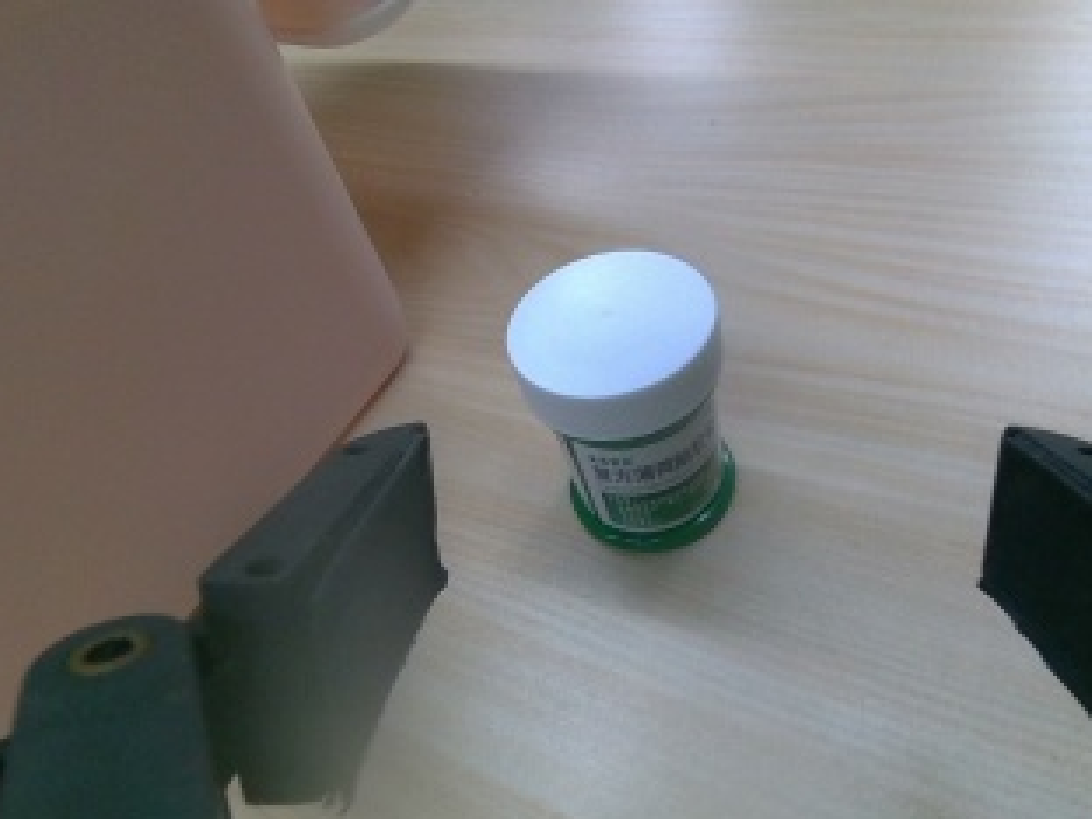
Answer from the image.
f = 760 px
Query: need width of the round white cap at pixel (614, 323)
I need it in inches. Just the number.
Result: 1.5
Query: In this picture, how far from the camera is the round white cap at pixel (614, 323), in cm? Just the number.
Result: 14.0
